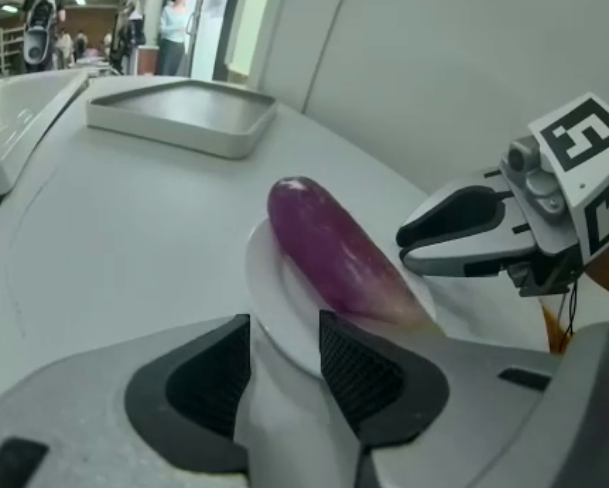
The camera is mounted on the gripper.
measured depth of the spot at column 105, row 212 ... 12.9 cm.
the spot at column 140, row 160 z distance from camera ... 18.4 cm.
the spot at column 117, row 43 depth from viewpoint ... 156.1 cm.
deeper of the spot at column 246, row 181 and the spot at column 368, row 338 ... The spot at column 246, row 181.
dist the spot at column 368, row 338 to the spot at column 385, row 44 ... 76.2 cm.
the spot at column 332, row 21 depth value ... 48.9 cm.
